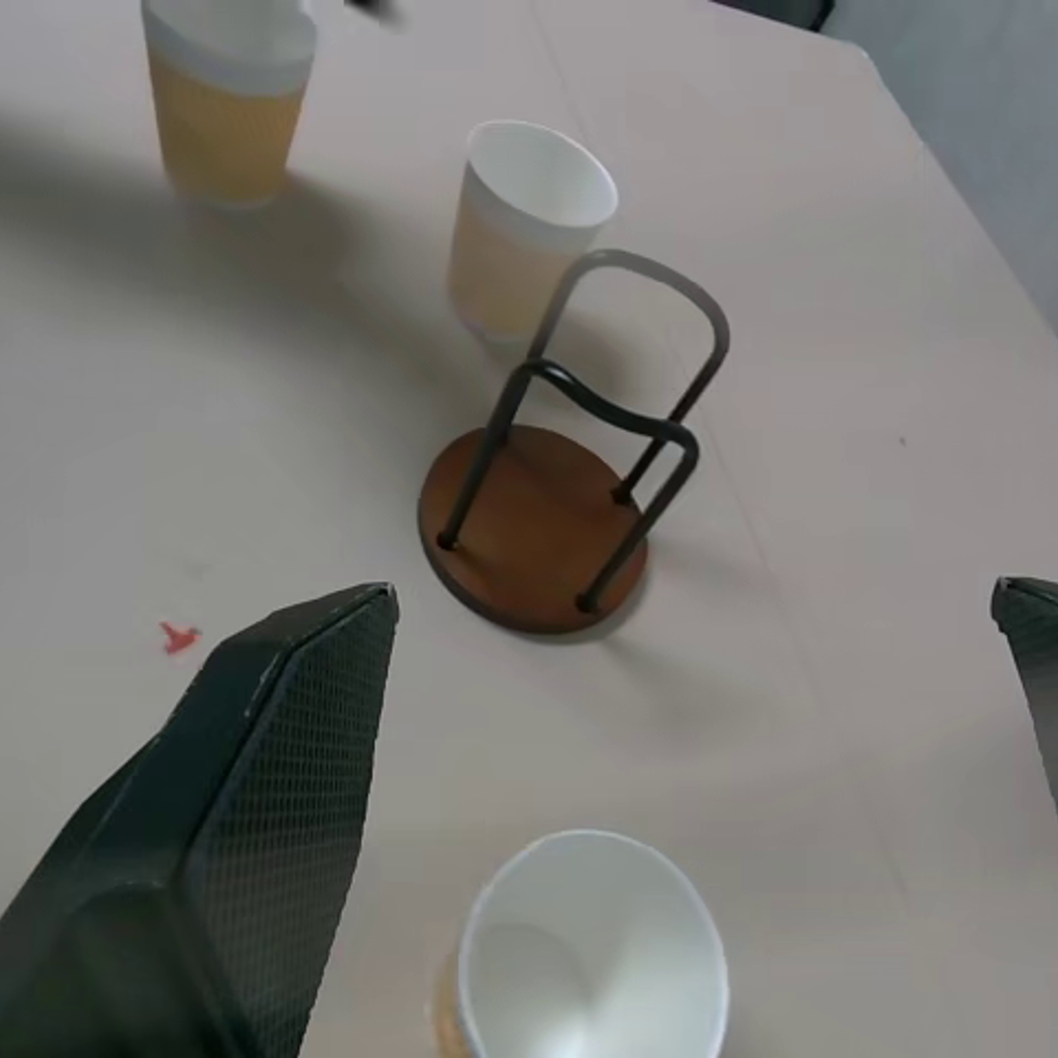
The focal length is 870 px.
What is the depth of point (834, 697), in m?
0.40
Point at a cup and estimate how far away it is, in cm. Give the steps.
Pixel: (497, 287)
Endpoints: (516, 337), (550, 128)
Span in pixels = √((550 − 516)² + (337 − 128)²) = 212 px
Actual span ≈ 10.2 cm
Depth = focal length × actual span ÷ span in pixels = 870 × 10.2 ÷ 212 = 41.9 cm
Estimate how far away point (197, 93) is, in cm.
36.3
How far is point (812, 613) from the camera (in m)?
0.43
